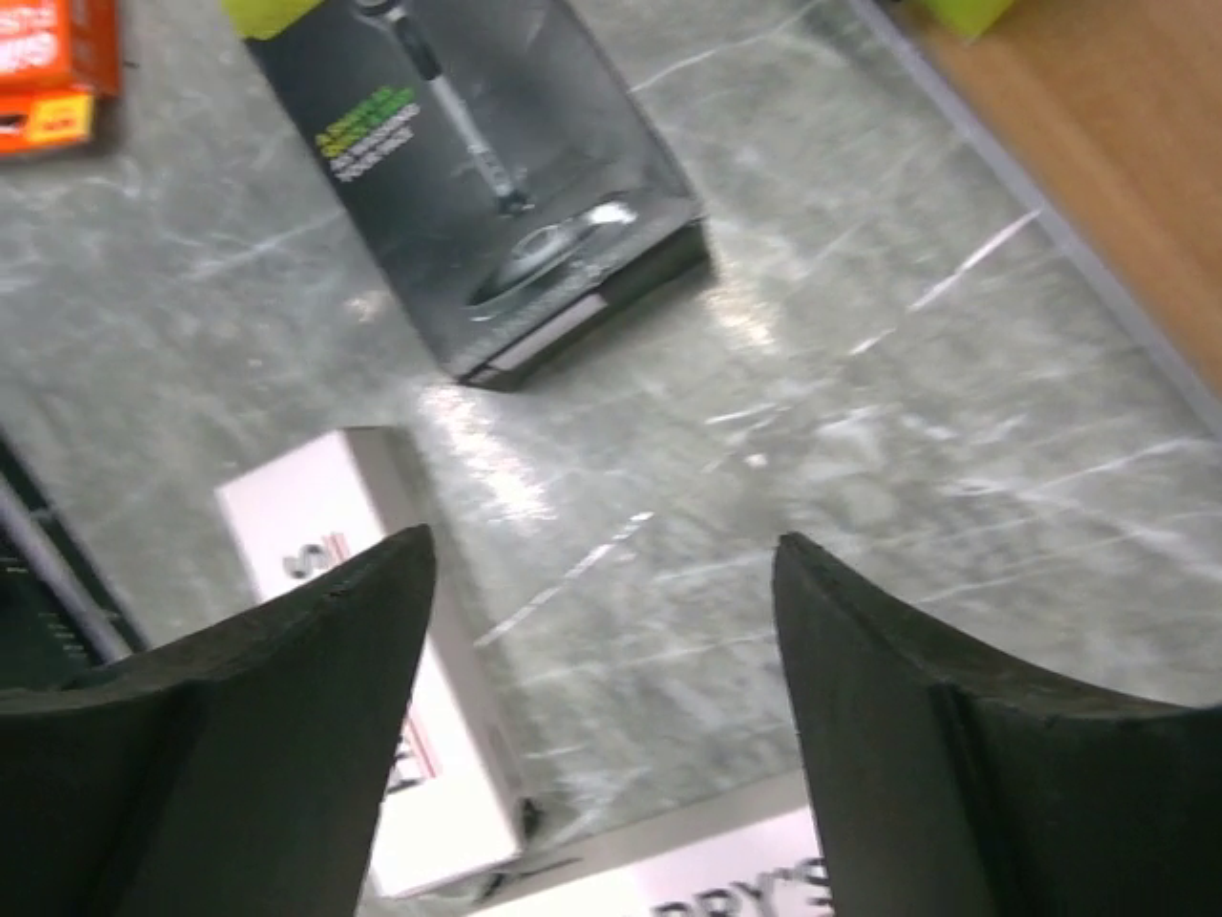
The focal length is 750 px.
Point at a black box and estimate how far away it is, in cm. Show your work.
Position in the image: (520, 205)
Edge pixels: (346, 206), (601, 52)
Span in the image = √((601 − 346)² + (206 − 52)²) = 298 px
True span ≈ 9.5 cm
Depth = focal length × true span / span in the image = 750 × 9.5 / 298 = 23.9 cm
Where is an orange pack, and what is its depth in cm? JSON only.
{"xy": [62, 62], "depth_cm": 29.5}
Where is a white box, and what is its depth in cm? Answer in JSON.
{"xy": [319, 505], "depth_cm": 27.2}
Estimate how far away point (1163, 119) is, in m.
0.244
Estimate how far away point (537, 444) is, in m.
0.293
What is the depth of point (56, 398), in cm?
32.8
